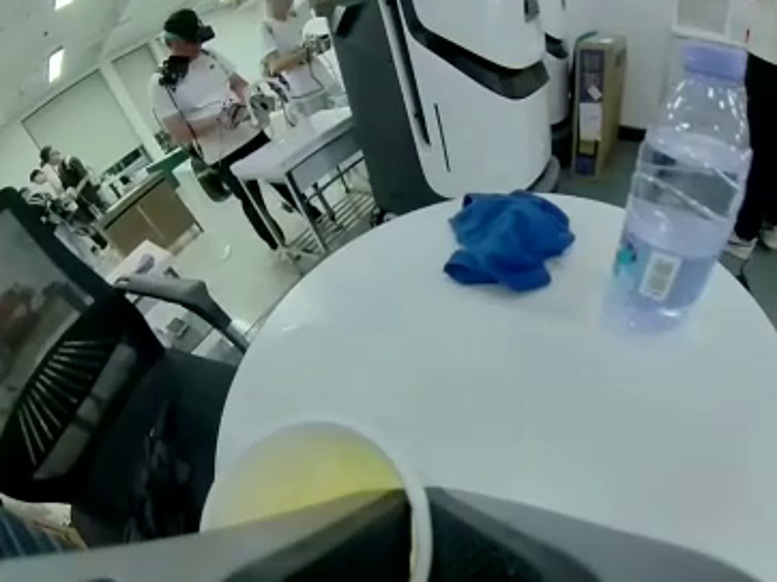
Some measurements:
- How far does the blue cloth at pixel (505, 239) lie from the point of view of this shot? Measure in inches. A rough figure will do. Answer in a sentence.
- Measured from the camera, the blue cloth at pixel (505, 239) is 10 in away.
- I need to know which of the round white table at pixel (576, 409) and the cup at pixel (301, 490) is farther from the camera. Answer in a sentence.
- Of the pair the round white table at pixel (576, 409) and the cup at pixel (301, 490), the one farther out is the round white table.
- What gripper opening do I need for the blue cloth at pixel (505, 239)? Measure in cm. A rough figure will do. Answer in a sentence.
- The blue cloth at pixel (505, 239) has a width of 11 cm.
